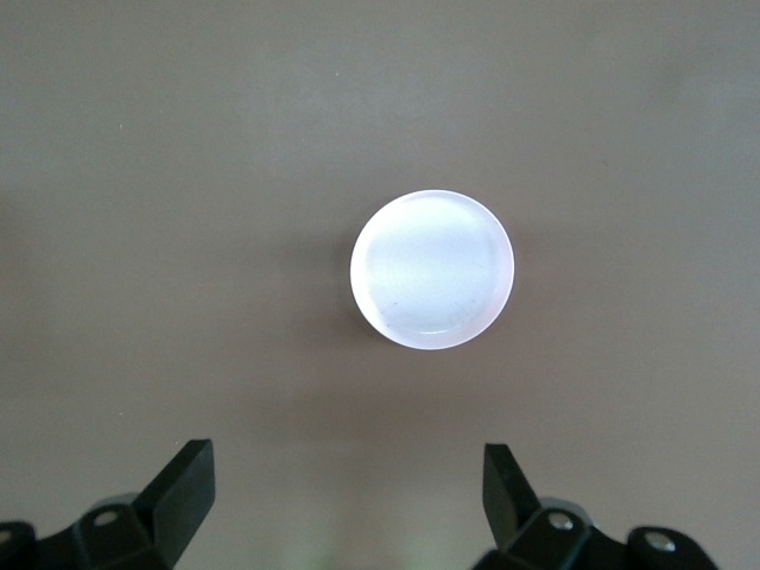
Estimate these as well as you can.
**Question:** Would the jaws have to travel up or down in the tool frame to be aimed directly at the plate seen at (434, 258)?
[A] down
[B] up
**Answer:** B

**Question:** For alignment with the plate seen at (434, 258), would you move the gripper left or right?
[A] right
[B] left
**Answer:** A

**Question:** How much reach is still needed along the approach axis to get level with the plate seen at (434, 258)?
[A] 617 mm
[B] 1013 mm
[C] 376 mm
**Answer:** C

